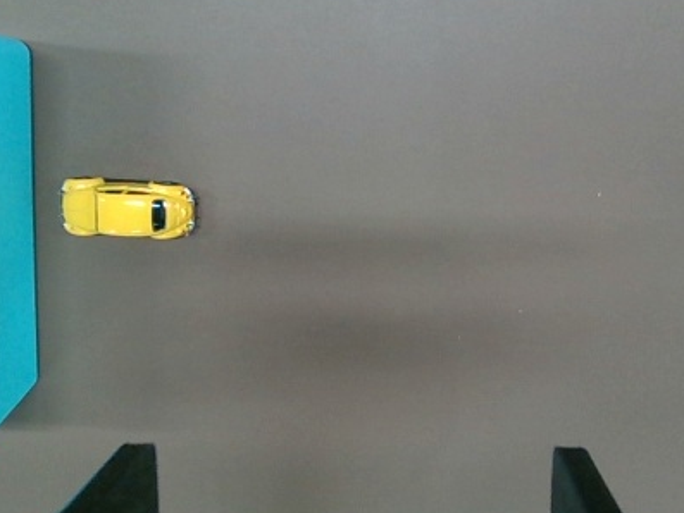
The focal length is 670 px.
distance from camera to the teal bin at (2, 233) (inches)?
20.6
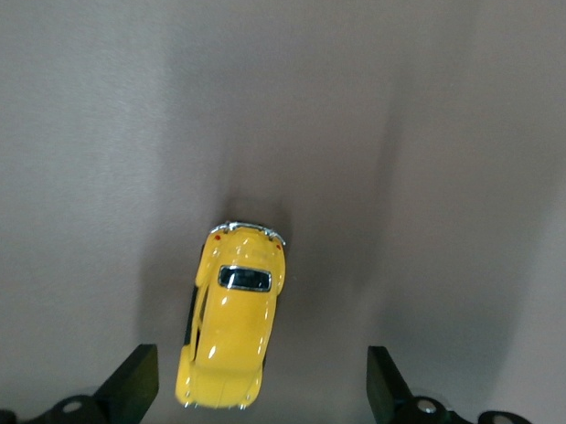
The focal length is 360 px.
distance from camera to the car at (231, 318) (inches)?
6.0
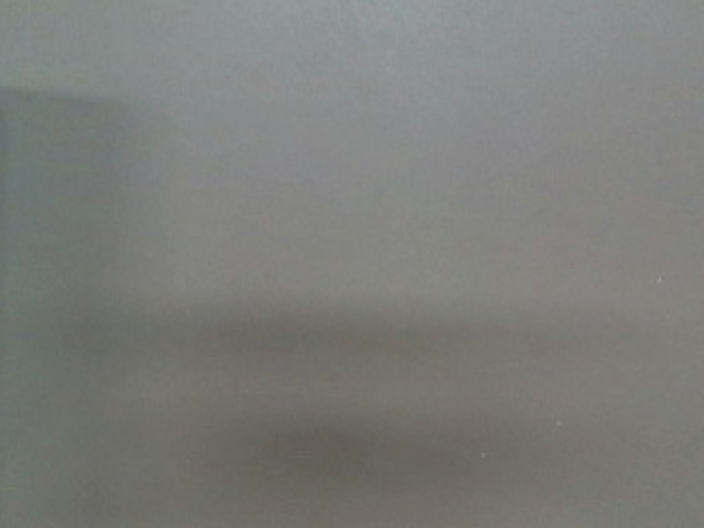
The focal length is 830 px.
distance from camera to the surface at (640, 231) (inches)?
21.5
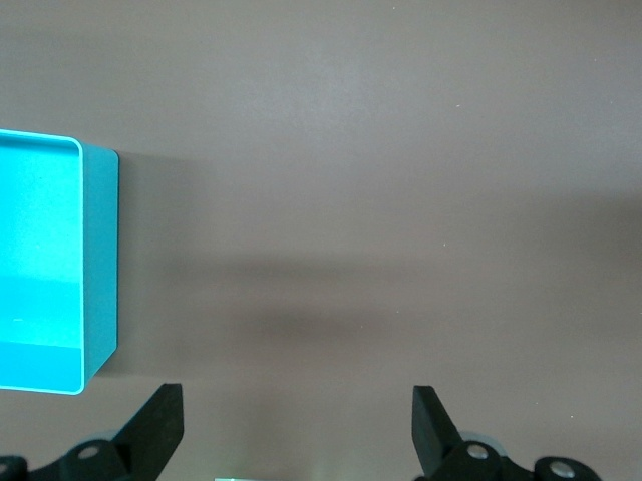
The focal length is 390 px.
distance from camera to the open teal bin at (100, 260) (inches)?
19.8
